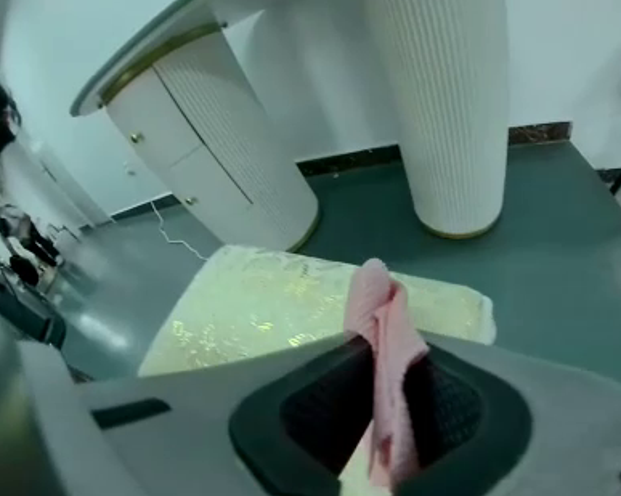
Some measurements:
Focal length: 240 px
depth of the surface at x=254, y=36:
73.0 centimetres.
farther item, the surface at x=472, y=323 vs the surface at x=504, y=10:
The surface at x=504, y=10.
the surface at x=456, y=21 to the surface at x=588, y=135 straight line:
97.4 centimetres.
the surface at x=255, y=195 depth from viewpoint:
74.7 centimetres.
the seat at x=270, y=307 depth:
24.1 centimetres.
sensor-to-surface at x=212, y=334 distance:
25.8 centimetres.
